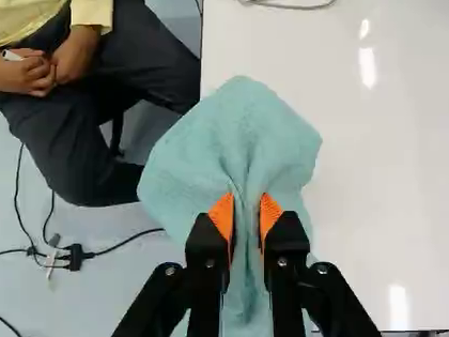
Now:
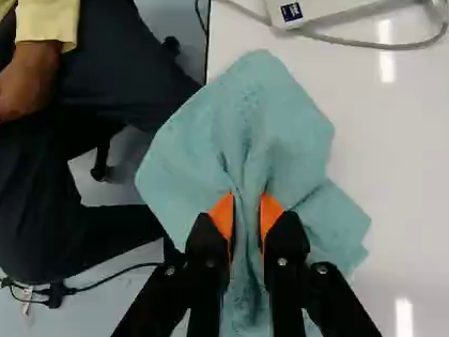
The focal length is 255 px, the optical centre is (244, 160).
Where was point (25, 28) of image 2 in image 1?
[77, 16]
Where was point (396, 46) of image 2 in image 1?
[309, 7]
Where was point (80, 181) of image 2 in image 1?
hidden
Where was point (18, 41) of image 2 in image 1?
[73, 24]
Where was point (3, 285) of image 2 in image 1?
[28, 254]
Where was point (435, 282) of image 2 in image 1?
[330, 124]
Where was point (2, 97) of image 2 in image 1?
[59, 65]
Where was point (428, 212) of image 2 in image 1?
[326, 90]
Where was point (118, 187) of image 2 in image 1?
hidden
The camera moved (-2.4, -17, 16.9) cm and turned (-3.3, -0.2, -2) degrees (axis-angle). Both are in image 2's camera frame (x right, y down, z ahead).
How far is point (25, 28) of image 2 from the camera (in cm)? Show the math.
Match in image 1: (77, 16)
Lens distortion: too large to triangulate
Depth by eye ≈ 39.7 cm
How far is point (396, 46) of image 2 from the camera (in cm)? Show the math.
Match in image 1: (309, 7)
Lens distortion: small
Corrected for the turn = (309, 7) rotated by (3.3, 0.2, 2) degrees = (318, -11)
Shift in x = 318 - 396 = -78 px
Pixels from centre = 318 - 244 = 74 px
Depth = (focal length * move right - pixels from centre * move ahead) / shift = (255 * (-2.4) - 74 * 16.9) / (-78) = (-612 - 1250.6) / (-78) = -1862.6 / (-78) = 23.9 cm
